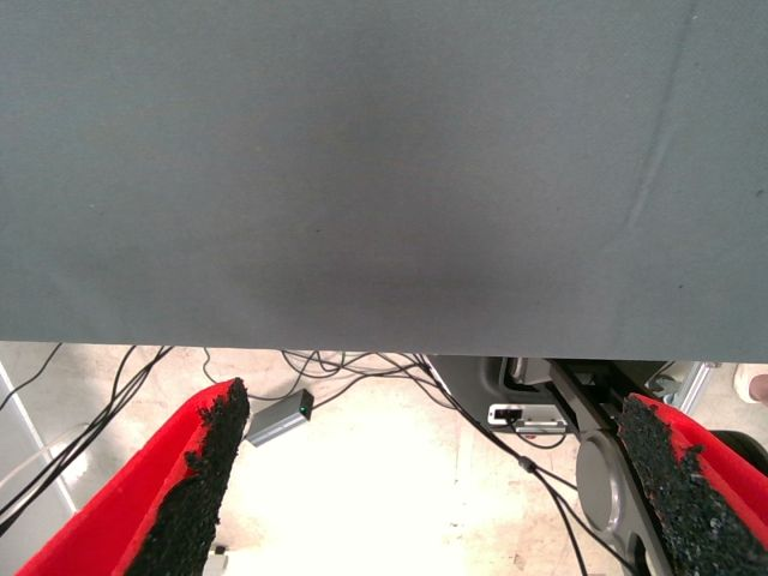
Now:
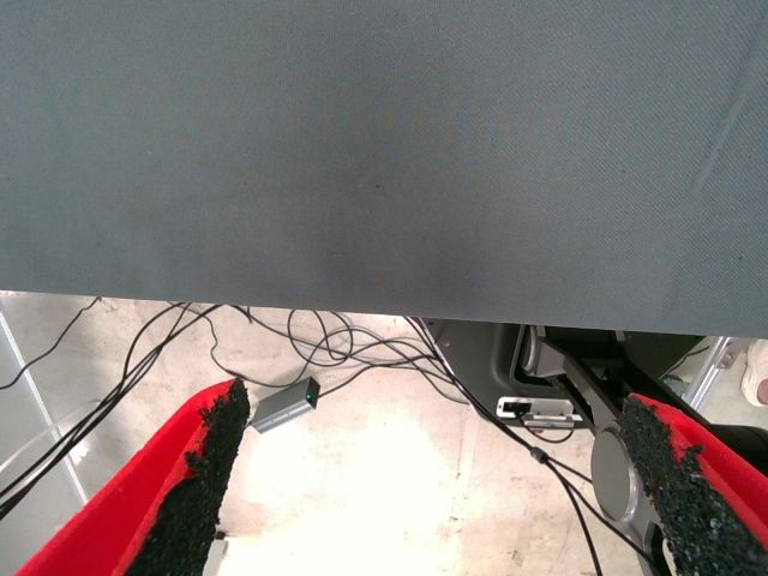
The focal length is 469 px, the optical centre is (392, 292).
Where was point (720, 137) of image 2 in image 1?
[649, 174]
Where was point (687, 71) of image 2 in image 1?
[609, 113]
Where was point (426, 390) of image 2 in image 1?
[420, 398]
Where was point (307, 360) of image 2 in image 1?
[300, 372]
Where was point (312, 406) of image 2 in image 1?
[306, 418]
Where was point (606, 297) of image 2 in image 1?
[553, 327]
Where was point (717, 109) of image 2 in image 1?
[642, 148]
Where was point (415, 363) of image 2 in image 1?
[408, 371]
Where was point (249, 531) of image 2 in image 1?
[248, 544]
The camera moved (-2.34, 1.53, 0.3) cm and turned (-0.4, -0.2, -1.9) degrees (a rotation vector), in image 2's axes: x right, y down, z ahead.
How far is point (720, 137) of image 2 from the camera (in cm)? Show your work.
Match in image 1: (649, 174)
Lens distortion: small
Corrected for the turn = (649, 174) rotated by (0.4, 0.2, 1.9) degrees = (655, 179)
Parallax in x = 655 - 720 = -65 px
Pixels from centre = 655 - 392 = 263 px
Depth = (focal length * move right - pixels from centre * move ahead) / parallax = (469 * (-2.34) - 263 * 0.3) / (-65) = (-1097.46 - 78.9) / (-65) = -1176.36 / (-65) = 18.1 cm
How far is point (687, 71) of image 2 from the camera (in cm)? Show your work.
Match in image 1: (609, 113)
Lens distortion: small
Corrected for the turn = (609, 113) rotated by (0.4, 0.2, 1.9) degrees = (617, 116)
Parallax in x = 617 - 687 = -70 px
Pixels from centre = 617 - 392 = 225 px
Depth = (focal length * move right - pixels from centre * move ahead) / parallax = (469 * (-2.34) - 225 * 0.3) / (-70) = (-1097.46 - 67.5) / (-70) = -1164.96 / (-70) = 16.6 cm
